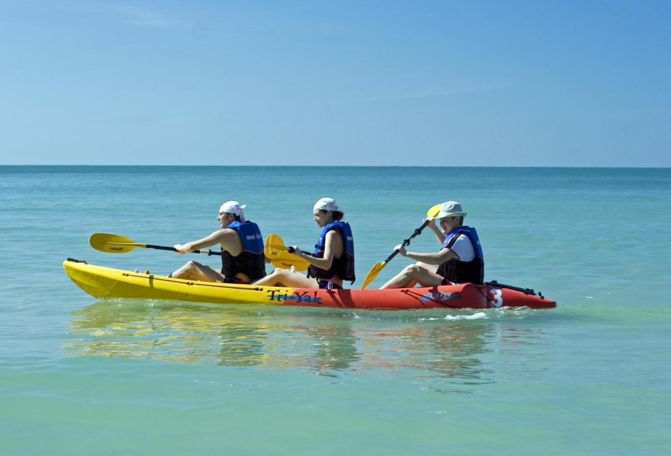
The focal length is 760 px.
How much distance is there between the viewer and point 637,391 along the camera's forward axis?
562 centimetres

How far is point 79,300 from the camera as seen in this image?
32.8 ft

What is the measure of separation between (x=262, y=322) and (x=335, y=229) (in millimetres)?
1313

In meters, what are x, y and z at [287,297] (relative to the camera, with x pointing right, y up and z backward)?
(-0.56, -0.81, -8.88)

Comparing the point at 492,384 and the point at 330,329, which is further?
the point at 330,329

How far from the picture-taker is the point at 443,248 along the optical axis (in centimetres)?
843

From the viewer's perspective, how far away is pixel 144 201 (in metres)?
37.3

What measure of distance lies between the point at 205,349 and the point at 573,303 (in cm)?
521

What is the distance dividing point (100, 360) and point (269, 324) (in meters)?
2.17

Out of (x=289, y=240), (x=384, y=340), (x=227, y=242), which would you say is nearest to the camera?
(x=384, y=340)

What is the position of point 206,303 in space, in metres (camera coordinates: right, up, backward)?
(-1.59, -0.93, -9.34)

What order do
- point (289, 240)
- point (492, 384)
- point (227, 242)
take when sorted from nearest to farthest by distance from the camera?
point (492, 384), point (227, 242), point (289, 240)

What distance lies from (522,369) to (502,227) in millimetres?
16610

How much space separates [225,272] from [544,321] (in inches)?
151

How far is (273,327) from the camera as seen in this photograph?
8086 mm

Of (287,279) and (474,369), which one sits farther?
(287,279)

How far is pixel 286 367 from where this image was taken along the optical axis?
20.7 feet

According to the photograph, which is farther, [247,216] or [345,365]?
[247,216]

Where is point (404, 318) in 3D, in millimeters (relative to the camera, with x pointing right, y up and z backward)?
(768, -1014, -8484)

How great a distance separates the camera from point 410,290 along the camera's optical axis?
8.61m

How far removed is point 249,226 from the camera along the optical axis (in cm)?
898

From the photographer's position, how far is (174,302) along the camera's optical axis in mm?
9461

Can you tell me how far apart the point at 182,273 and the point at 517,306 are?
4.11m
